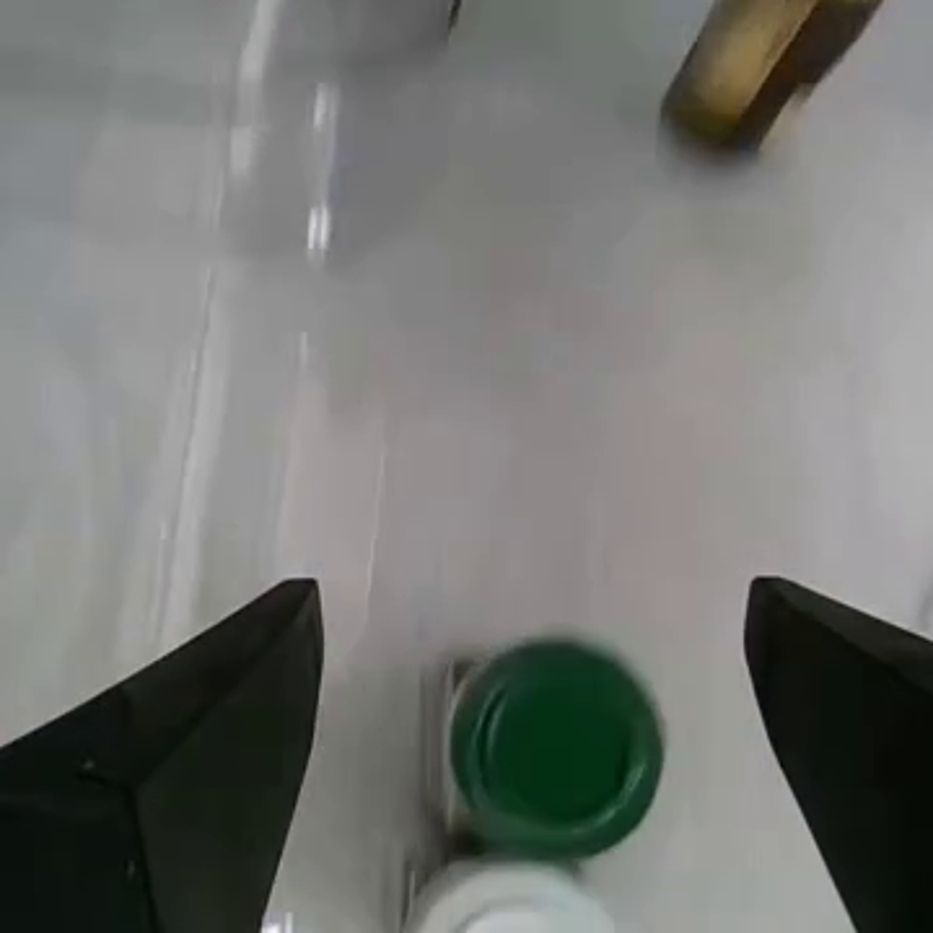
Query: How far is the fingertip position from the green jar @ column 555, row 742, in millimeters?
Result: 69 millimeters
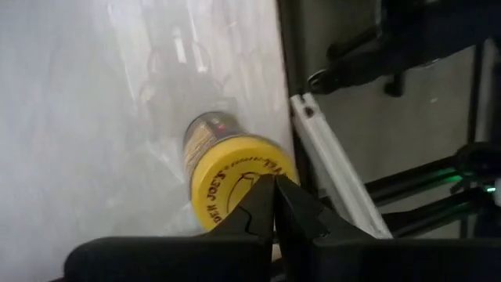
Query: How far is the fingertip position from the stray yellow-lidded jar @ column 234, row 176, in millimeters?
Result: 23 millimeters
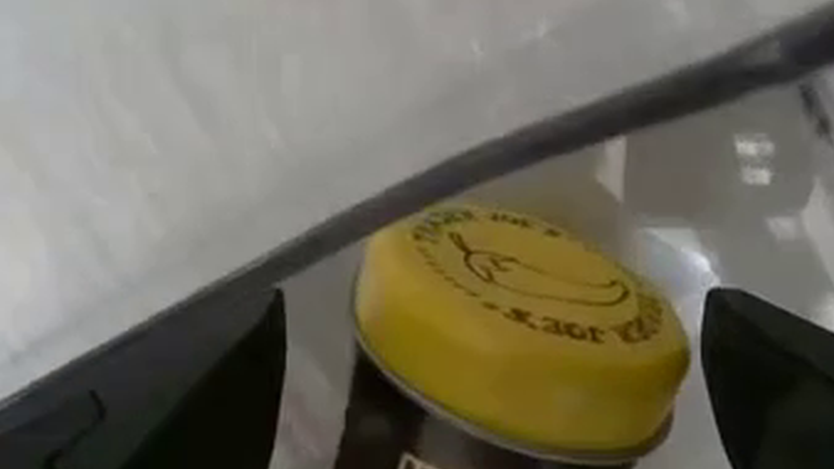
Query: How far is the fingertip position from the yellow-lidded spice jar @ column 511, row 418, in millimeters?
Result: 22 millimeters
